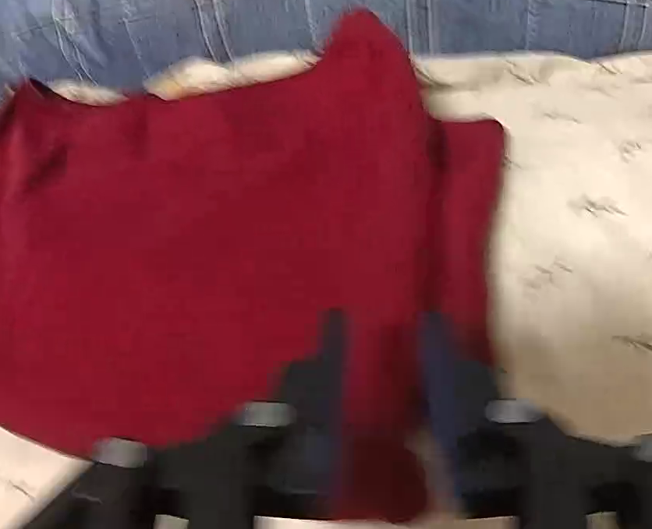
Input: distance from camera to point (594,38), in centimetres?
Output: 26.2 centimetres
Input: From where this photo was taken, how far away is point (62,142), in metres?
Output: 0.314 metres
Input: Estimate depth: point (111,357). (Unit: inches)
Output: 7.8 inches
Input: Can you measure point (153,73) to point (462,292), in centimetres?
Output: 31.2 centimetres
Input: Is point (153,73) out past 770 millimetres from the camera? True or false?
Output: false
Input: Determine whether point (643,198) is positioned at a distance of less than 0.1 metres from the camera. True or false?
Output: false
